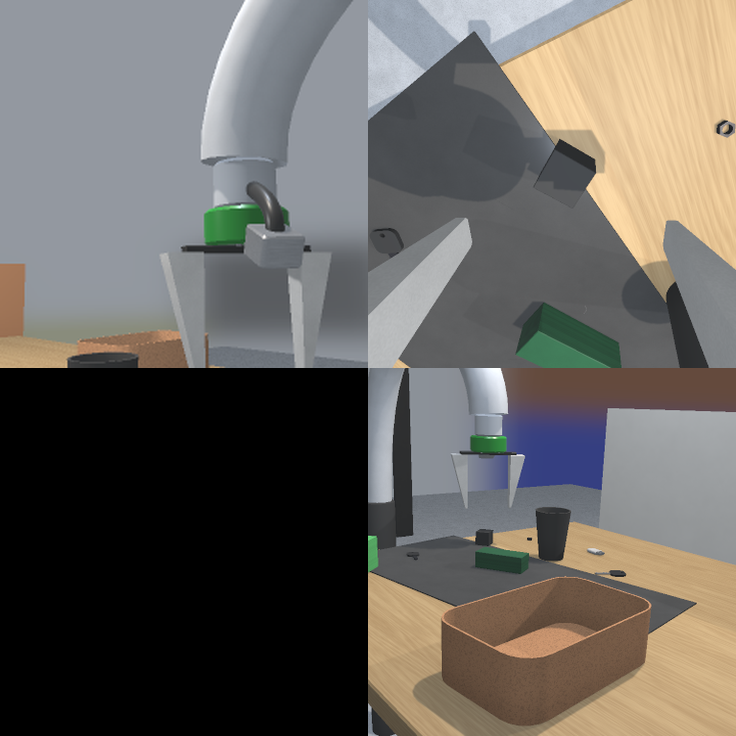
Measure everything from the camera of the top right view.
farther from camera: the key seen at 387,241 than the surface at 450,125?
Yes.
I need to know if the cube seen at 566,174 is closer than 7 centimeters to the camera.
No.
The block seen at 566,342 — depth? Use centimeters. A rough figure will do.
21 centimeters.
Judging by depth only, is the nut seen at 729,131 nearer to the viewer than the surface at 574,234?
Yes.
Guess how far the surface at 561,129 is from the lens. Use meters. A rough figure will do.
0.17 meters.
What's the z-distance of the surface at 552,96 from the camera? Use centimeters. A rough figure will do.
17 centimeters.
